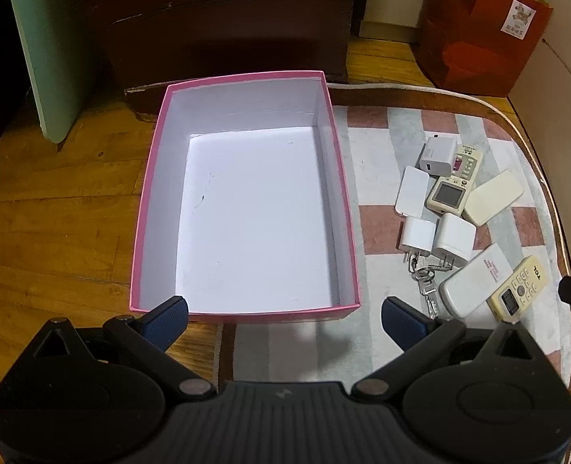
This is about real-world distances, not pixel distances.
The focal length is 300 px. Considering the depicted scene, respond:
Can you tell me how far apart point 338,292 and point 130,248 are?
0.28m

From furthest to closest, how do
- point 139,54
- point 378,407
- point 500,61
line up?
point 500,61
point 139,54
point 378,407

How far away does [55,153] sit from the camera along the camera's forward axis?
1.528 feet

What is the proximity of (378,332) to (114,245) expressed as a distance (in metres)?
0.37

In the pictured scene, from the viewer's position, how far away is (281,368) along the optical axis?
1.045ft

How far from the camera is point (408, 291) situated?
34.7cm

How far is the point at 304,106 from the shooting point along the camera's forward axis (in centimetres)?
39.1

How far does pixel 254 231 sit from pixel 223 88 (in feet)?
0.62

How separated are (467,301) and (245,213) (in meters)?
0.31

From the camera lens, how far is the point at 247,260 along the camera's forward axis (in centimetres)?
36.7

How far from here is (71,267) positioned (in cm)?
37.7

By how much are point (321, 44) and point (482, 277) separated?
37.0cm

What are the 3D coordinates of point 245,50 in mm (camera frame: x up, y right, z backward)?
(242, -53, -352)

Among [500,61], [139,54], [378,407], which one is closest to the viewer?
[378,407]

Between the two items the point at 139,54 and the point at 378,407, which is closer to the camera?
the point at 378,407

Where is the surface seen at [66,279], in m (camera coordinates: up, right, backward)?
(-0.073, -0.332, -0.369)

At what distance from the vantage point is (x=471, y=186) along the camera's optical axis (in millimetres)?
366

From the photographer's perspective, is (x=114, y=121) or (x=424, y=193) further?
(x=114, y=121)

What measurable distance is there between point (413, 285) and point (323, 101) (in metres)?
0.26

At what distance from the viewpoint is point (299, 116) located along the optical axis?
0.41 m

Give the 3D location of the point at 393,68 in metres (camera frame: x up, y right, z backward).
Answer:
(0.328, 0.218, -0.519)

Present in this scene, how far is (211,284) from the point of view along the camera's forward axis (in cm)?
35.8

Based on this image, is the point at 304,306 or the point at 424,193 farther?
the point at 424,193
